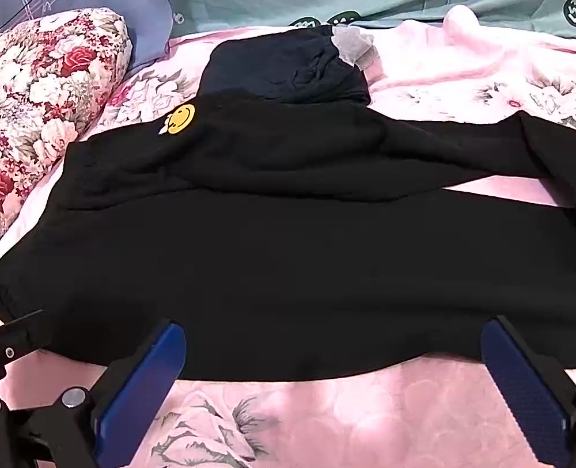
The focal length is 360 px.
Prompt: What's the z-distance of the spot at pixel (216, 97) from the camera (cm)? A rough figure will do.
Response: 37cm

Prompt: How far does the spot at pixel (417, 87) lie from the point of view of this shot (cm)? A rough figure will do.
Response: 41cm

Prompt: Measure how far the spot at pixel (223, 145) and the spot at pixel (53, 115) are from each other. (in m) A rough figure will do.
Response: 0.36m

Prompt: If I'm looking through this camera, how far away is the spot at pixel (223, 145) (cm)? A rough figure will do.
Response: 33cm

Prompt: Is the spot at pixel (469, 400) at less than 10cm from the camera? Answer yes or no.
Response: No

